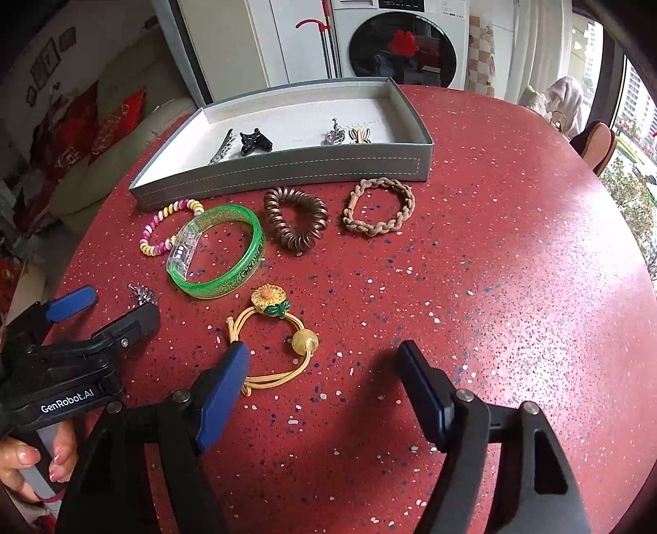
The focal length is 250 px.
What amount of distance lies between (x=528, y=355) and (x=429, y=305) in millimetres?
72

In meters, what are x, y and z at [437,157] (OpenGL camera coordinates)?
(0.109, 0.117, -0.201)

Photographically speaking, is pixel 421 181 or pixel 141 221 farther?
pixel 141 221

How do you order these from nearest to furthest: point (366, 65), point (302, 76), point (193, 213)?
1. point (193, 213)
2. point (366, 65)
3. point (302, 76)

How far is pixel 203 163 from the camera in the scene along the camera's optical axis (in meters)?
0.249

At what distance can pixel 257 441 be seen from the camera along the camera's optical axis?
10.8 cm

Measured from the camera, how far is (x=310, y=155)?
0.559ft

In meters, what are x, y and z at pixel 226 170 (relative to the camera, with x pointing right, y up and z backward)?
(-0.078, 0.090, -0.183)

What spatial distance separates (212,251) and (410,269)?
0.458 feet

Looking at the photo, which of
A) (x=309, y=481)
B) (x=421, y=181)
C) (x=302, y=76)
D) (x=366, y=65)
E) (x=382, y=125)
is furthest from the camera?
(x=302, y=76)

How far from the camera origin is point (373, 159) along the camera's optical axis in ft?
0.559

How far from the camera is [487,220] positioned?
15.7cm

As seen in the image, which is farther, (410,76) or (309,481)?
(410,76)

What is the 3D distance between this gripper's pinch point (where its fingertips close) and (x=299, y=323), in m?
0.019

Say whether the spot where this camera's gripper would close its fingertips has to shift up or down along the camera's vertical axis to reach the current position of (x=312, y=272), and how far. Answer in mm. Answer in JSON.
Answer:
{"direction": "up", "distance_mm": 42}

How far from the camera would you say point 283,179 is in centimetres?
19.2

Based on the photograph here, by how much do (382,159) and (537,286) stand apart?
14.5 centimetres

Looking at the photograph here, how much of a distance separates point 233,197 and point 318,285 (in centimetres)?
12.1

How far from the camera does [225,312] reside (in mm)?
149

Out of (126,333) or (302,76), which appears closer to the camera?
(126,333)

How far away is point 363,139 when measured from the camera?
216mm

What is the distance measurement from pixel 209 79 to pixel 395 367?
45.18 inches

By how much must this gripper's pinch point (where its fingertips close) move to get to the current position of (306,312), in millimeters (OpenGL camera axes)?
(-10, 18, -13)

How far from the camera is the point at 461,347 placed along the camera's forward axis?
11.8 centimetres

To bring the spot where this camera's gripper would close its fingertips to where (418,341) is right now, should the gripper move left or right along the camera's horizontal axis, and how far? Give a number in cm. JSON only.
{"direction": "right", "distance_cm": 5.0}

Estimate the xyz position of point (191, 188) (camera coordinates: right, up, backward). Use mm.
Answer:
(-118, 84, -197)

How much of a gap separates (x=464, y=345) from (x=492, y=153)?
21.7 centimetres
